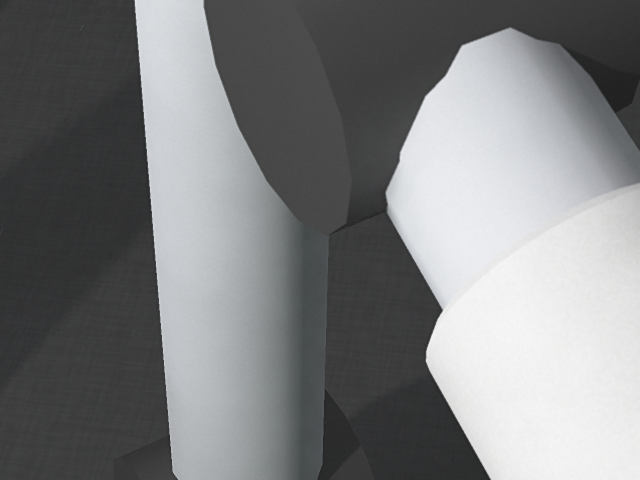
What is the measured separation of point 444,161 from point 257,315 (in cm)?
18.9

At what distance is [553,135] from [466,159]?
19 mm

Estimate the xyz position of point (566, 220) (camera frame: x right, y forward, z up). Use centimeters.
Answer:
(4.9, 38.9, 0.4)

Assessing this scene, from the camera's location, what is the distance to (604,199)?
1.283 ft

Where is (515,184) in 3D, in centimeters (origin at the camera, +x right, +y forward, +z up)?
(4.1, 40.4, 1.2)

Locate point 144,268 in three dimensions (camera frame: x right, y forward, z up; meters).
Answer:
(-0.087, 0.970, -0.014)

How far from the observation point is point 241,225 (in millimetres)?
557

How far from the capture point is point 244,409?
629 mm

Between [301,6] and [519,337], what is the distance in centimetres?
8.4

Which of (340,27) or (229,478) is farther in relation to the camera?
(229,478)

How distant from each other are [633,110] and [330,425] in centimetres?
39.7

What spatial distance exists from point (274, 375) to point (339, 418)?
0.09 m

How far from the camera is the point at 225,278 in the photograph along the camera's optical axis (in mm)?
577

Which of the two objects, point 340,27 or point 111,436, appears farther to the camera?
point 111,436

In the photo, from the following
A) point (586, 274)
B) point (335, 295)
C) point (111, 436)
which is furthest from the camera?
point (335, 295)

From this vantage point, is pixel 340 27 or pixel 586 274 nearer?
pixel 586 274

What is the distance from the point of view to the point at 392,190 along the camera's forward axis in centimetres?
42.6

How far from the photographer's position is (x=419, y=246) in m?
0.42

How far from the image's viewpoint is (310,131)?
429 millimetres

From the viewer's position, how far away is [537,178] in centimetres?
40.3

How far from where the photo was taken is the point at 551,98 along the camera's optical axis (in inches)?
16.27

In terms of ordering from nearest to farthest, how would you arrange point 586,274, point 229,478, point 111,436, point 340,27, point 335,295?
point 586,274 → point 340,27 → point 229,478 → point 111,436 → point 335,295

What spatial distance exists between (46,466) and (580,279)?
0.54m
